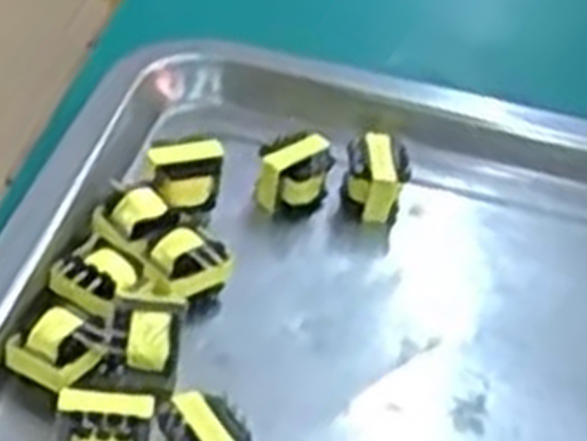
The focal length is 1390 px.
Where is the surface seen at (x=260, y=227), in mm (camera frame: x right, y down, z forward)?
(-11, 2, 457)

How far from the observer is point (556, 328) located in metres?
0.437

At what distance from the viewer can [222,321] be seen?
423 mm

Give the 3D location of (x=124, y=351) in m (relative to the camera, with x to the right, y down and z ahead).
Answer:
(-0.046, 0.036, 0.374)

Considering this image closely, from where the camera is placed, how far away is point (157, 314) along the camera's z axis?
1.246ft

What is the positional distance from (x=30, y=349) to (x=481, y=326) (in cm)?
14.0

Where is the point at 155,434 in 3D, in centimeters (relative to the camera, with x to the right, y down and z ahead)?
(-3.6, 5.6, 35.7)

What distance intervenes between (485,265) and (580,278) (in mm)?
33

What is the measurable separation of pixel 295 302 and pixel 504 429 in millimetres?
77

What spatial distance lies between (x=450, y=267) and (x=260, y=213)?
2.56 inches

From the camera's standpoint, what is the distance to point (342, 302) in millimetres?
427

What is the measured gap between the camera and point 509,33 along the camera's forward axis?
1028 mm

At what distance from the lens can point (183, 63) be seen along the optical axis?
0.504 meters

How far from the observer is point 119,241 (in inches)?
16.33

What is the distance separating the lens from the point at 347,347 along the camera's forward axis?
16.23 inches

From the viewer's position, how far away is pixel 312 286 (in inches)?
17.13
